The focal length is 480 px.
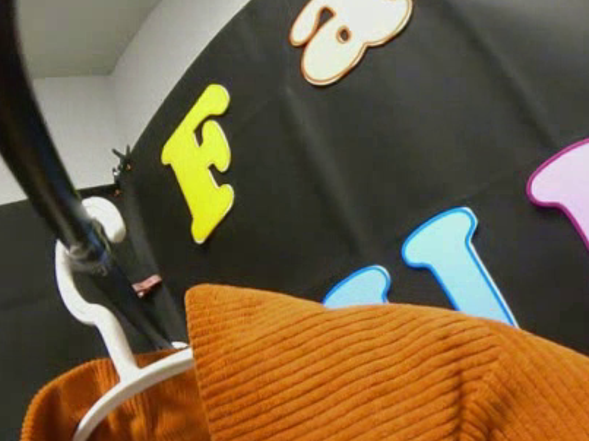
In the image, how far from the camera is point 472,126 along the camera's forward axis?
0.616 m

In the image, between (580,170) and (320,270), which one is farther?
(320,270)

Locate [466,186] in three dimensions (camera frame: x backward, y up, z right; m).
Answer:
(-0.615, 0.059, 0.231)

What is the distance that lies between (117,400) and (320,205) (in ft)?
2.089

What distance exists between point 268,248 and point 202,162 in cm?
31.3

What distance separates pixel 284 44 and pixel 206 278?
0.575 meters

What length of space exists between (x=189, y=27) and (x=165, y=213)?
0.610 meters

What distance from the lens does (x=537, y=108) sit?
55.0 centimetres

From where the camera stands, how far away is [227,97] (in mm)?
1015

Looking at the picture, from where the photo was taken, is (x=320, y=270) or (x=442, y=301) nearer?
(x=442, y=301)

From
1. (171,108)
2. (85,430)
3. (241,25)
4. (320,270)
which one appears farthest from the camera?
(171,108)

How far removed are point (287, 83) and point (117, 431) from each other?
2.632ft

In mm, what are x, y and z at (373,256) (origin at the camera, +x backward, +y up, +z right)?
(-721, -63, 123)

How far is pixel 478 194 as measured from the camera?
60.0 cm

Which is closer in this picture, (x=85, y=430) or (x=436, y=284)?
(x=85, y=430)

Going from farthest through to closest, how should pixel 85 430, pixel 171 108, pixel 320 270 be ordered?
pixel 171 108
pixel 320 270
pixel 85 430

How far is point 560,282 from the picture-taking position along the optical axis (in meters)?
0.506

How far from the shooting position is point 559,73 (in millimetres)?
532

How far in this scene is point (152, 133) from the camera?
4.068 feet

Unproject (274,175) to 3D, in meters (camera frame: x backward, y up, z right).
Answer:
(-0.891, 0.095, -0.042)

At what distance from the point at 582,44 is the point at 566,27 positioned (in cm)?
4.2

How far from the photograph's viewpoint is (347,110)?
0.779m

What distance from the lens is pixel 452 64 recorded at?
64.7cm
